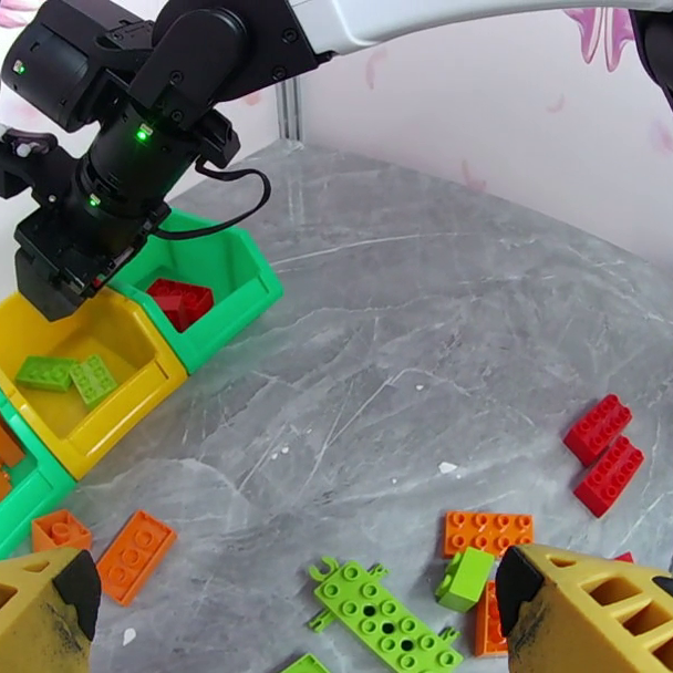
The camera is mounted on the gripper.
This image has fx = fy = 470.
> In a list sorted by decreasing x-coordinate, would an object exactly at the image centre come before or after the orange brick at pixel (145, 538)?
Before
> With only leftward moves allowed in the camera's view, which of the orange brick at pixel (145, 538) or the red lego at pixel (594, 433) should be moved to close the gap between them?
The red lego
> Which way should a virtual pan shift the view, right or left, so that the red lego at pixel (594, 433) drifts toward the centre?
Right
